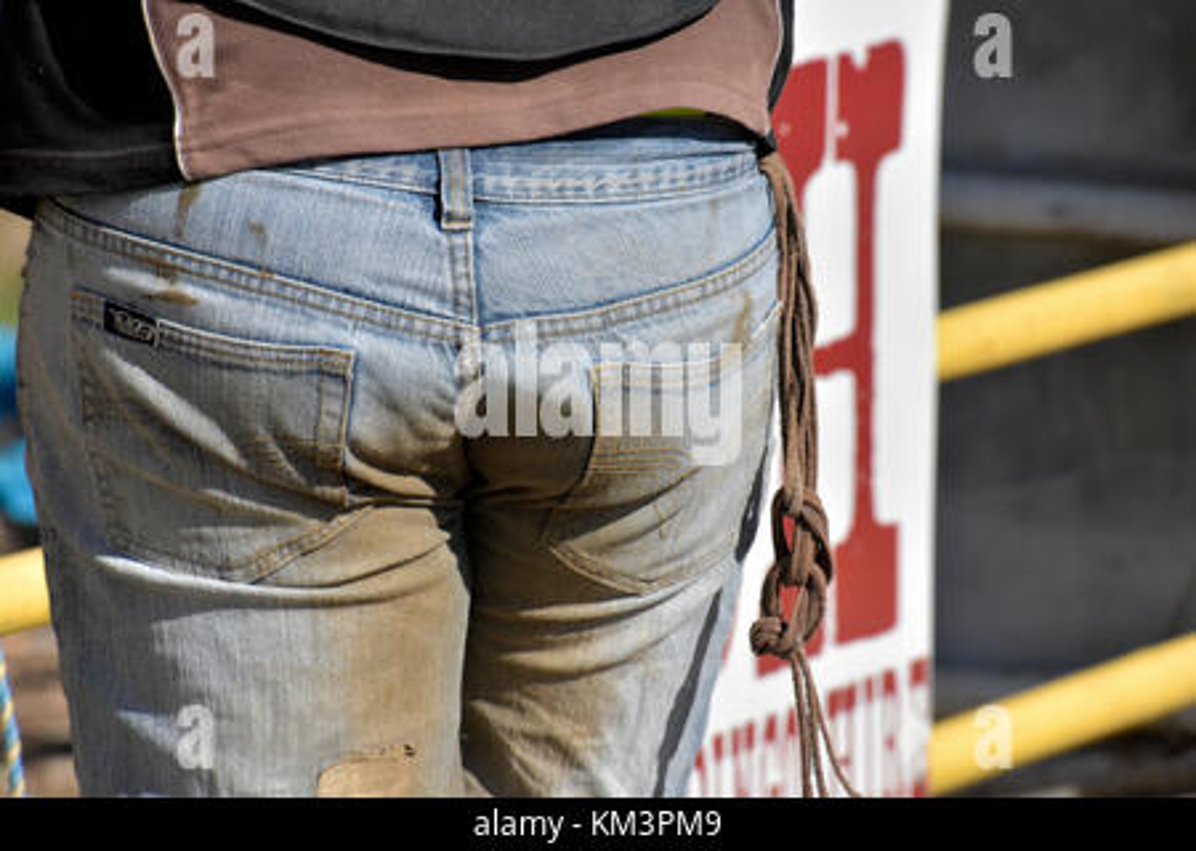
From where the picture was taken, the faded denim jeans seen at (x=402, y=466) is about 1.23 m away.
In this photo, of the point at (x=870, y=535) and the denim back pocket seen at (x=211, y=440), the one closer to the camera is the denim back pocket seen at (x=211, y=440).
Straight-line distance, the faded denim jeans seen at (x=402, y=466) to the brown leather rope seen at (x=798, y=495): 0.28 m.
Measured point to point, the jeans waistband seen at (x=564, y=166) and the denim back pocket seen at (x=211, y=440) are 0.22 m apart.
For the jeans waistband seen at (x=564, y=166) versus the brown leather rope seen at (x=798, y=495), the deeper object is the brown leather rope.
